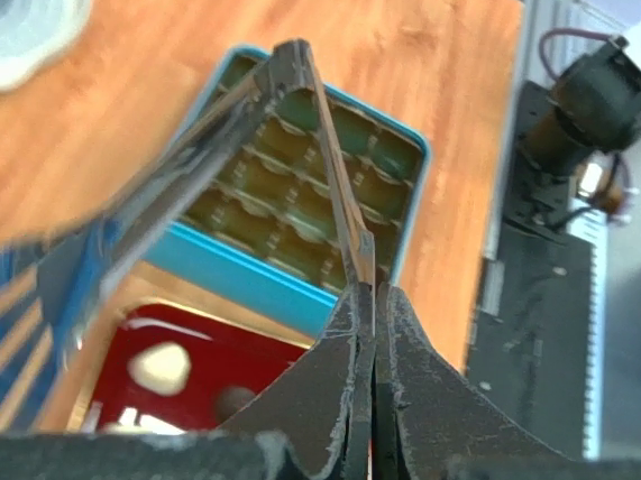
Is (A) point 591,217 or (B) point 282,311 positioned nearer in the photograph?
(B) point 282,311

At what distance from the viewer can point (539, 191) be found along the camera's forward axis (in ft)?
2.25

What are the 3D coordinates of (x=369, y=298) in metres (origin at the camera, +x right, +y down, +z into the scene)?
(0.009, 0.011, 0.132)

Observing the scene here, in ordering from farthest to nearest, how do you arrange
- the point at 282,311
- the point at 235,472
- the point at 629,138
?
the point at 629,138, the point at 282,311, the point at 235,472

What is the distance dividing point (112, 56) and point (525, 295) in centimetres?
40.4

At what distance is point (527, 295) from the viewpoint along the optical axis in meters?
0.64

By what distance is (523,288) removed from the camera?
638 mm

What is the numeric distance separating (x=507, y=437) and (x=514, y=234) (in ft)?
2.01

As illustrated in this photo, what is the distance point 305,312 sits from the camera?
0.52 metres

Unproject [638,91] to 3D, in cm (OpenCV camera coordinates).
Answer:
(28.3, -13.3, 62.3)

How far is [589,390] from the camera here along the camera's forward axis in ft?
1.99

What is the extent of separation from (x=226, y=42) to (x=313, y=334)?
0.28m

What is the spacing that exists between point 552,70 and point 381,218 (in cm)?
38.2

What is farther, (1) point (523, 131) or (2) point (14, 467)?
(1) point (523, 131)

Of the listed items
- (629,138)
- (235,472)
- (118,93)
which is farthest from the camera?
(629,138)

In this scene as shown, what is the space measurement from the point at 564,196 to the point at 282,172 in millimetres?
302

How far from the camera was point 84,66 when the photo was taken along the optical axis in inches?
23.00

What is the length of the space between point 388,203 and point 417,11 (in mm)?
303

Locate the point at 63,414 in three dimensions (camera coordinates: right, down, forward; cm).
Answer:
(-15.5, 10.5, 45.7)

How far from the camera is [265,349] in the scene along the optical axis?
0.52 metres

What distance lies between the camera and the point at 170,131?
585 mm

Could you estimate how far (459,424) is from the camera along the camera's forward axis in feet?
0.26

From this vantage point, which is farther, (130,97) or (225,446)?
(130,97)
